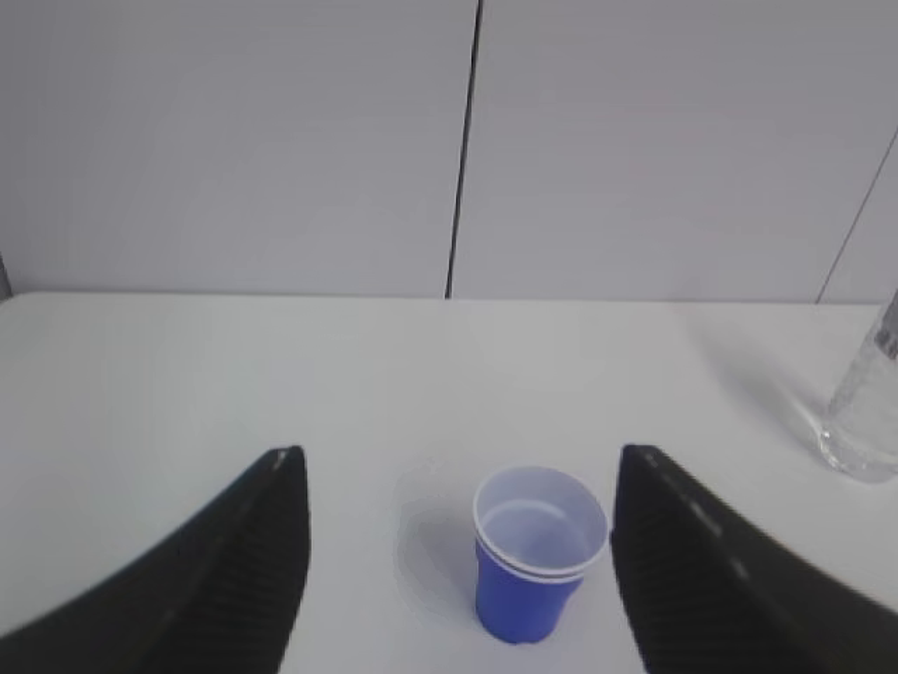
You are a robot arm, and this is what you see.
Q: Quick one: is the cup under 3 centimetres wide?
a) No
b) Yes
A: a
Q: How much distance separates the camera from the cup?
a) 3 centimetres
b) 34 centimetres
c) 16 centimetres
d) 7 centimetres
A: b
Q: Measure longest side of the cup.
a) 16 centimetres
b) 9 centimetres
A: b
